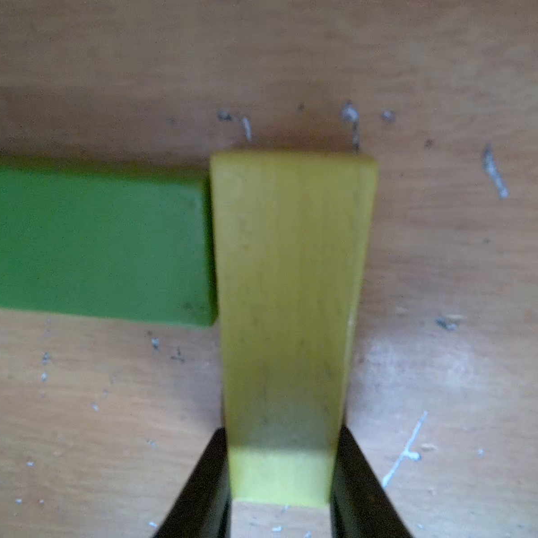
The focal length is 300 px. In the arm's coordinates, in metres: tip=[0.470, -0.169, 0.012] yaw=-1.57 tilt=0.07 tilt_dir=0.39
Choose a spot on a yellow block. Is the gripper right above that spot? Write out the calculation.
Yellow block: pixel (273, 417)
Spot straight below the gripper: (277, 442)
Gap right in the picture ≈ -0.001 m
Gap up in the picture ≈ 0.024 m
Picture right, in the arm's axes = (cos(yaw), sin(yaw)) = (cos(-1.57), sin(-1.57)) = (0.001, -1.000)
Picture up, in the arm's axes = (-sin(yaw), cos(yaw)) = (1.000, 0.001)
Move = gap right * picture right + gap up * picture up = -0.001 * (0.001, -1.000) + 0.024 * (1.000, 0.001) = (0.024, 0.001) m
Goal = tip + move = (0.470, -0.169) + (0.024, 0.001) = (0.494, -0.168) m
Length of the move = sqrt(0.024^2 + 0.001^2) = 0.024 m
Lined up (within 0.02 m)? 0.024 >= 0.02, so no
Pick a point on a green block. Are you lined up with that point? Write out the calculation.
Green block: pixel (40, 234)
Spot straight below the gripper: (277, 442)
Gap right in the picture ≈ -0.047 m
Gap up in the picture ≈ 0.067 m
Picture right, in the arm's axes = (cos(yaw), sin(yaw)) = (cos(-1.57), sin(-1.57)) = (0.001, -1.000)
Picture up, in the arm's axes = (-sin(yaw), cos(yaw)) = (1.000, 0.001)
Move = gap right * picture right + gap up * picture up = -0.047 * (0.001, -1.000) + 0.067 * (1.000, 0.001) = (0.067, 0.047) m
Goal = tip + move = (0.470, -0.169) + (0.067, 0.047) = (0.537, -0.122) m
Length of the move = sqrt(0.067^2 + 0.047^2) = 0.082 m
Lined up (within 0.02 m)? 0.082 >= 0.02, so no
